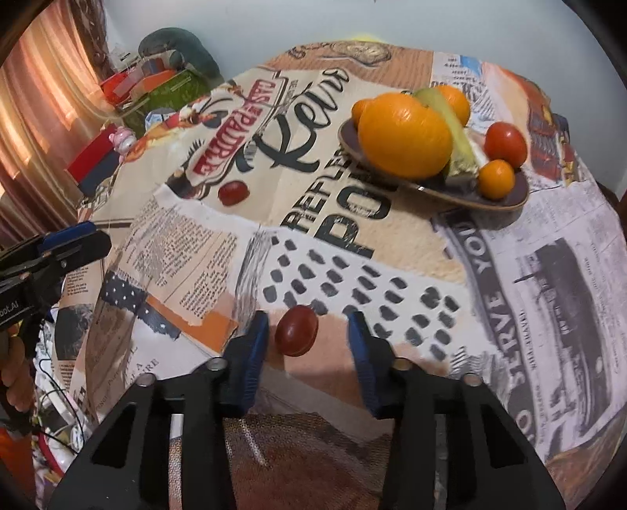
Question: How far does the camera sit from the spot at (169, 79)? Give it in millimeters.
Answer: ~921 mm

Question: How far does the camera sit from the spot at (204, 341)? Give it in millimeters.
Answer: ~132 mm

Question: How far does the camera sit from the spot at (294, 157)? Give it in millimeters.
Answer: ~223 mm

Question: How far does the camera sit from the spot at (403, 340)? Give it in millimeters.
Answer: ~117 mm

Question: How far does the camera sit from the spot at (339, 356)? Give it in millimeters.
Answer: ~118 mm

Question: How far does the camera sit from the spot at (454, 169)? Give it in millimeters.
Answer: ~140 mm

